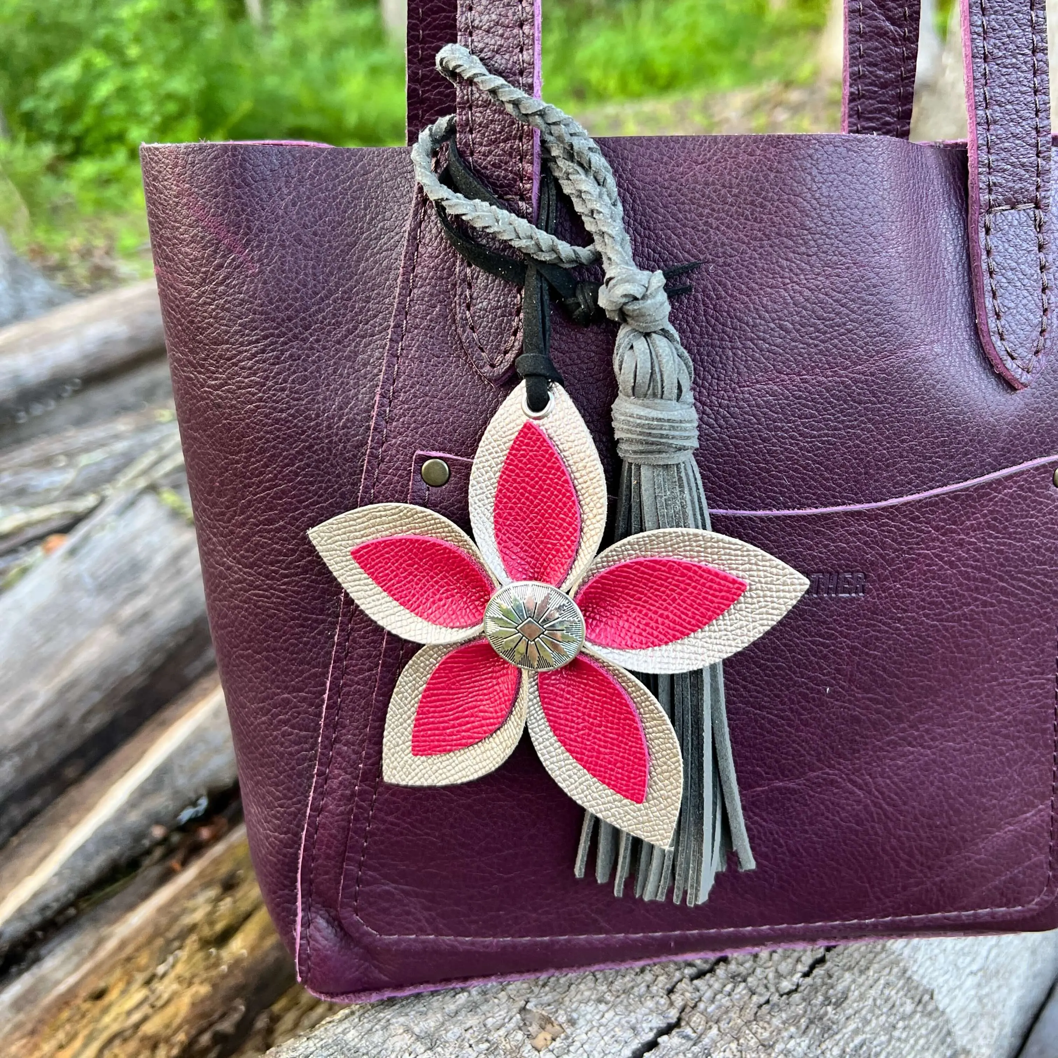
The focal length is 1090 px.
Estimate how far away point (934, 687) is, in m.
0.299
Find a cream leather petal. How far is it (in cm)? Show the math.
Location: (731, 622)
Edges: (570, 593), (807, 582)
Apparent size = √((807 - 570)² + (593 - 582)²) = 237 px
Real size ≈ 5.8 cm
Distance = focal length × real size / apparent size = 1090 × 5.8 / 237 = 26.7 cm
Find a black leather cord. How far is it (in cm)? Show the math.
Location: (532, 278)
Edges: (448, 141), (560, 382)
Apparent size = √((560 - 448)² + (382 - 141)²) = 266 px
Real size ≈ 6.5 cm
Distance = focal length × real size / apparent size = 1090 × 6.5 / 266 = 26.6 cm
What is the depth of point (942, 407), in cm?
28.6
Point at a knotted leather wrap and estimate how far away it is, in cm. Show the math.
Location: (650, 371)
Edges: (633, 268), (662, 464)
Apparent size = √((662 - 633)² + (464 - 268)²) = 198 px
Real size ≈ 4.8 cm
Distance = focal length × real size / apparent size = 1090 × 4.8 / 198 = 26.4 cm
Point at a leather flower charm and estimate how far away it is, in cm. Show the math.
Location: (546, 623)
Edges: (326, 522), (702, 665)
Apparent size = √((702 - 326)² + (665 - 522)²) = 402 px
Real size ≈ 10.0 cm
Distance = focal length × real size / apparent size = 1090 × 10.0 / 402 = 27.1 cm
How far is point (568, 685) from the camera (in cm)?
27.8
